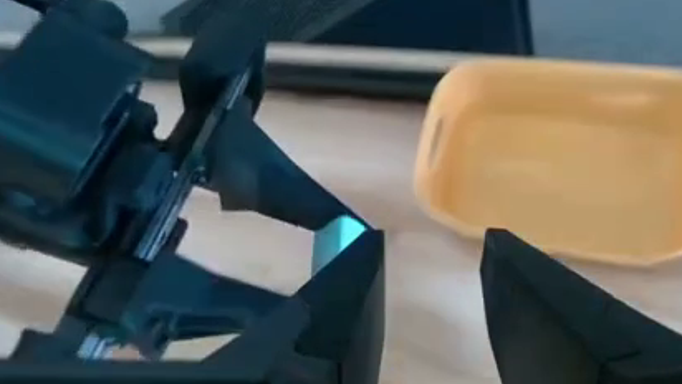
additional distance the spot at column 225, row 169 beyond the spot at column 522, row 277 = 5.9 inches
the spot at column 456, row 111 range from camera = 13.1 inches
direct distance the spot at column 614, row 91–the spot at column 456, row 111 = 3.7 inches
